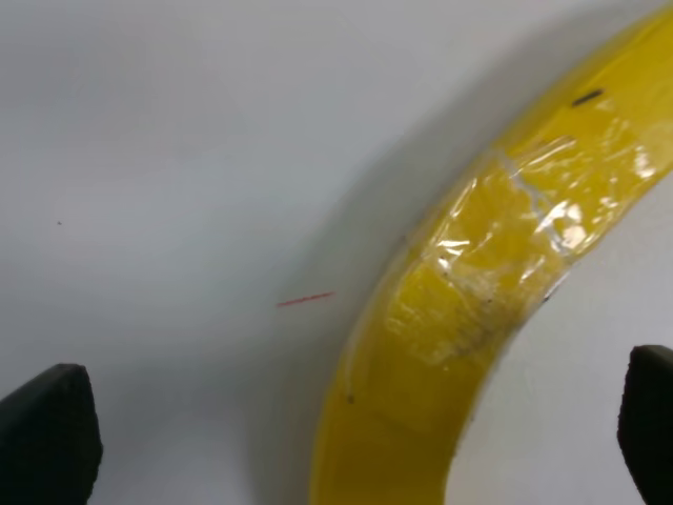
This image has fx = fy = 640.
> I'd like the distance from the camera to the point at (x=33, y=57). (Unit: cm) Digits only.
15.2
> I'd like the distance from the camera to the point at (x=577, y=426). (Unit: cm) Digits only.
16.0
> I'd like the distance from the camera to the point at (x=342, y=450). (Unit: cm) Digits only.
13.4
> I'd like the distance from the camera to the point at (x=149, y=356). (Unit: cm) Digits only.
15.6
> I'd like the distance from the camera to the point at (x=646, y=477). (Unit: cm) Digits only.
11.3
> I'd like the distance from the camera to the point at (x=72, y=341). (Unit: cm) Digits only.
15.5
